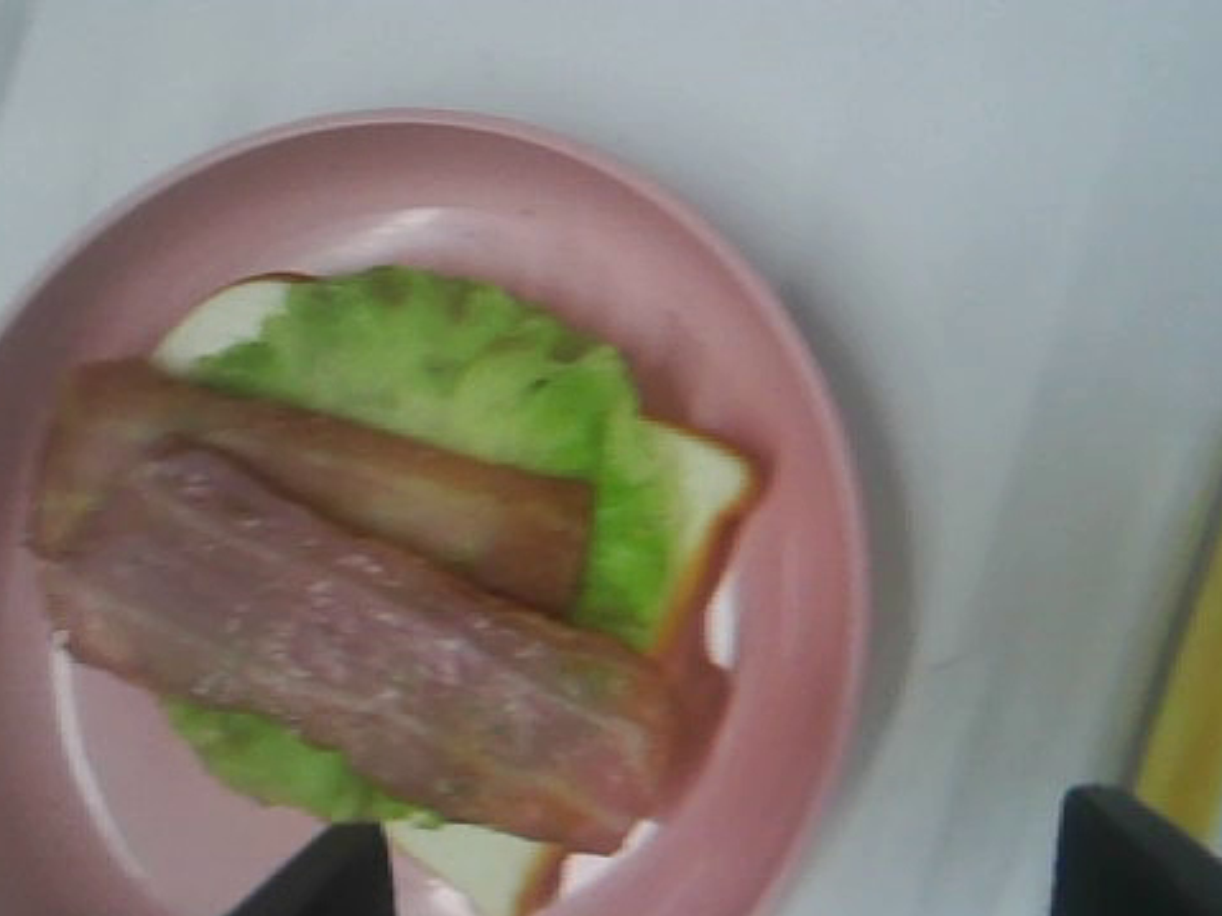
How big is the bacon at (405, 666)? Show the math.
Real span ≈ 13.4 cm
Edge pixels: (73, 524), (661, 776)
Span in pixels = √((661 - 73)² + (776 - 524)²) = 640 px
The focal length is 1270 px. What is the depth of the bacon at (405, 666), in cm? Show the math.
Distance from the camera = focal length × real span / span in pixels = 1270 × 13.4 / 640 = 26.6 cm
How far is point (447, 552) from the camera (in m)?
0.258
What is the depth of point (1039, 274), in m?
0.278
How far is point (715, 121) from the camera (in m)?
0.288
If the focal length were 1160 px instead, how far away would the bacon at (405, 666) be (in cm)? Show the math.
Distance from the camera = focal length × real span / span in pixels = 1160 × 13.4 / 640 = 24.3 cm
